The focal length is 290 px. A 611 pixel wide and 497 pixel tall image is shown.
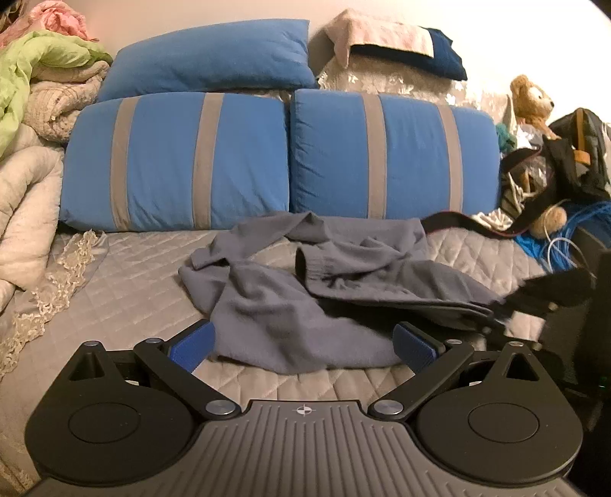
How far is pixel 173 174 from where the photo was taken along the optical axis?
1.725 ft

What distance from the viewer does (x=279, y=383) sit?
0.272 m

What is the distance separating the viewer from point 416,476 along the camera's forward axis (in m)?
0.039

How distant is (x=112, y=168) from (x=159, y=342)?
1.934 feet

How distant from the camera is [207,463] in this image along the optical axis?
42 millimetres

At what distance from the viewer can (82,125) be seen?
1.530 feet

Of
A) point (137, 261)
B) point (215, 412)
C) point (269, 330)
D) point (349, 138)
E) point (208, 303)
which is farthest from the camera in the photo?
point (349, 138)

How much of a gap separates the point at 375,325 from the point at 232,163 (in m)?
0.426

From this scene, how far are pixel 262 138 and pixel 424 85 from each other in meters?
0.479

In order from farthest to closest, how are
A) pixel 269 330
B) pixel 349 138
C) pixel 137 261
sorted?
pixel 349 138, pixel 137 261, pixel 269 330

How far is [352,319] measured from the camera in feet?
1.094

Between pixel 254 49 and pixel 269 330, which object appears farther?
pixel 254 49

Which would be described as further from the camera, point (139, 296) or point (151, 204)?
point (151, 204)

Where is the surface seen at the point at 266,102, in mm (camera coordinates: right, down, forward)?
(-84, -350, 561)

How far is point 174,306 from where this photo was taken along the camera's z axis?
0.373m

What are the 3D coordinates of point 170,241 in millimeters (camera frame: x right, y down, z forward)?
(-280, -39, 545)

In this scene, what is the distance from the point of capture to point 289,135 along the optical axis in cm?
59.4

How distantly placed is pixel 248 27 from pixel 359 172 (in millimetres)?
513

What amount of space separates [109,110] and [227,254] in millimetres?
466

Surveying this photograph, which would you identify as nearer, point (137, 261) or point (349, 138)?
point (137, 261)

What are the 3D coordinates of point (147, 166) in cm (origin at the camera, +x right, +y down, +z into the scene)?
(-33.2, -19.7, 51.0)

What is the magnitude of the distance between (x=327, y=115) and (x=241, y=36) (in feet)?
1.112

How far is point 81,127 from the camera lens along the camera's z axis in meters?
0.466
